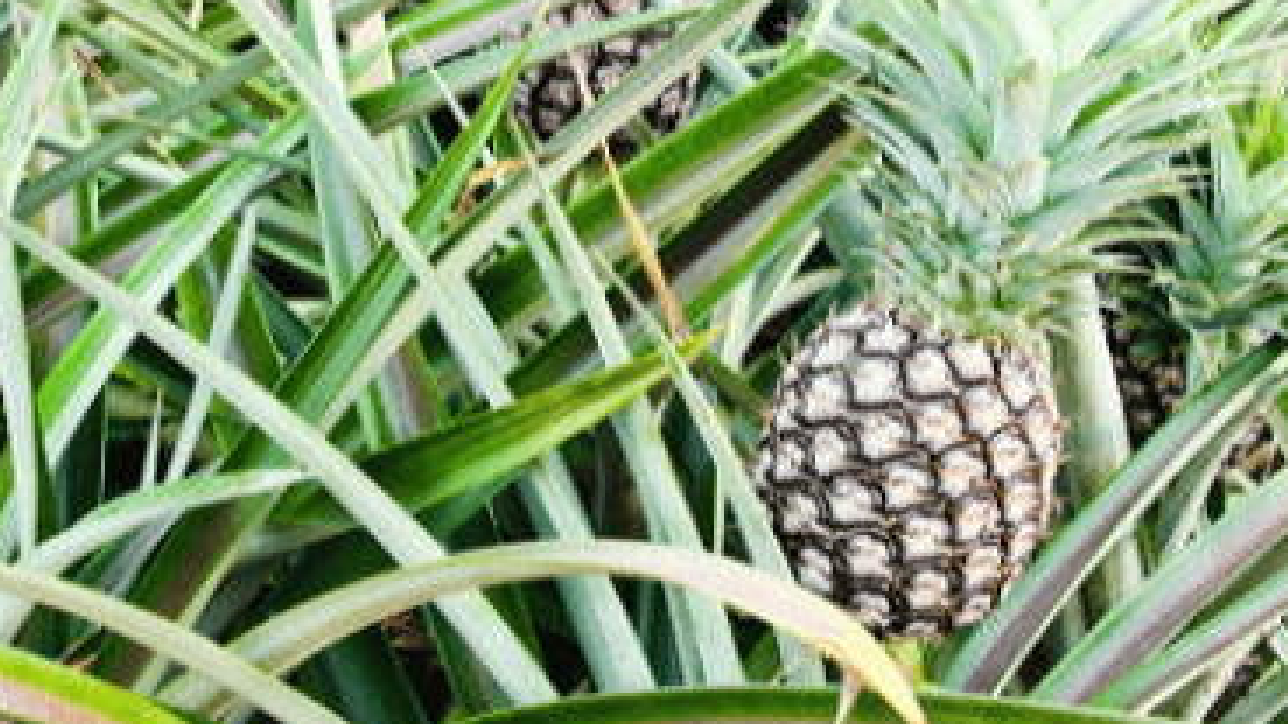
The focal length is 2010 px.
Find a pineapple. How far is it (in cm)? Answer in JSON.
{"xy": [985, 243], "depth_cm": 87.6}
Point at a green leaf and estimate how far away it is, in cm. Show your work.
Location: (488, 442)
Edge pixels: (285, 519), (705, 344)
Size in pixels = √((705 − 285)² + (519 − 344)²) = 455 px
Actual size ≈ 19.5 cm
Distance from the camera = focal length × actual size ÷ size in pixels = 2010 × 19.5 ÷ 455 = 86.1 cm
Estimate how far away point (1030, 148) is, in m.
0.835
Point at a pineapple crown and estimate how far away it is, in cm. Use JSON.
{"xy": [1034, 99], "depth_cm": 81.6}
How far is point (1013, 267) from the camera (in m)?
0.876
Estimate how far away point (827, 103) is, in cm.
97.2
